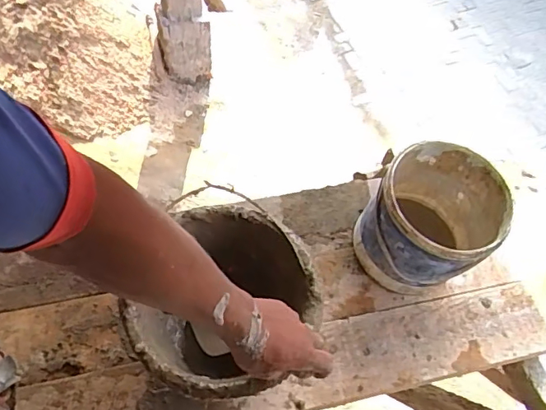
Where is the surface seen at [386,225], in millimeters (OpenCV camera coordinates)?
(161, 29, 725)

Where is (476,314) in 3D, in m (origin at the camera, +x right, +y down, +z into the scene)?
(0.326, 0.176, 0.822)

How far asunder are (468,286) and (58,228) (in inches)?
28.92

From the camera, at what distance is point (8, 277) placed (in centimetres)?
75.9

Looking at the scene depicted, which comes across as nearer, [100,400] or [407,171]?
[100,400]

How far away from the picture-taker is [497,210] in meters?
0.768

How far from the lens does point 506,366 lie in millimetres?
879

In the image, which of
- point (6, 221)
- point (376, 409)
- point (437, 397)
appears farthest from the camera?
point (376, 409)

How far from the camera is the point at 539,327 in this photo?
82.3 cm

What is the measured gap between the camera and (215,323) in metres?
0.436

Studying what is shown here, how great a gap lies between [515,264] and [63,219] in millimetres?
803

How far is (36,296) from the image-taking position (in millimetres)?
759

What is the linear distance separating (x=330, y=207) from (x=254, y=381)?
38.7 centimetres

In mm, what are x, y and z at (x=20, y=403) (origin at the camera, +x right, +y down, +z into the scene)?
(-353, 278, 687)

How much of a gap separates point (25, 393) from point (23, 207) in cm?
55.7

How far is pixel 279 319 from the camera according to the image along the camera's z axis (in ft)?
1.698

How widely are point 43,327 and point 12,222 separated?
1.838ft

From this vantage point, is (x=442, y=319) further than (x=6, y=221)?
Yes

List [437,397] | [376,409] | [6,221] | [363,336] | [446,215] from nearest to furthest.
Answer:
[6,221] < [363,336] < [446,215] < [437,397] < [376,409]

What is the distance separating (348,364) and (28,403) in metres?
0.464

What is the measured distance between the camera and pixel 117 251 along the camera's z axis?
32.0 cm

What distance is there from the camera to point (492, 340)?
803mm

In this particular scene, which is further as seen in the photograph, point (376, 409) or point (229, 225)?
point (376, 409)
